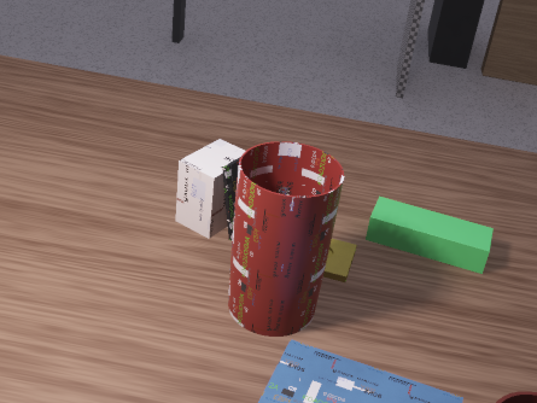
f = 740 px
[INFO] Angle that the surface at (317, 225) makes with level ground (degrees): 89°
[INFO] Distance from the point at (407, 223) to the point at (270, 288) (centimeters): 22.1 centimetres
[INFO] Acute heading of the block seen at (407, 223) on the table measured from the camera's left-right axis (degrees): 20°
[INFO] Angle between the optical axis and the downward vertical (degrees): 56°
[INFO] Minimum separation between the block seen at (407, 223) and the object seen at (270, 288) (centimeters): 11.7 centimetres
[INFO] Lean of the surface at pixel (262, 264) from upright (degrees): 1°
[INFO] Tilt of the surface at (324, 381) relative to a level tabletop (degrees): 0°
